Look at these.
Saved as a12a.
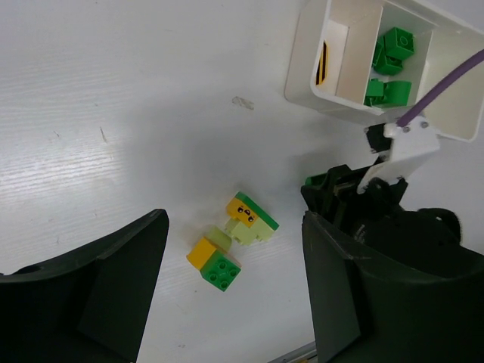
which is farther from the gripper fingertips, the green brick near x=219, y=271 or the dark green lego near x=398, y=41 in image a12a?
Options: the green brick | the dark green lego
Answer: the dark green lego
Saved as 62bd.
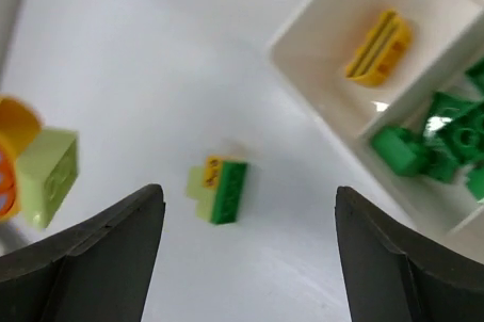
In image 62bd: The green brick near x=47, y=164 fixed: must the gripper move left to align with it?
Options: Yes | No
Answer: Yes
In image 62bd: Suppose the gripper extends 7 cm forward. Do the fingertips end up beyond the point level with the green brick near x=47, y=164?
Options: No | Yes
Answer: Yes
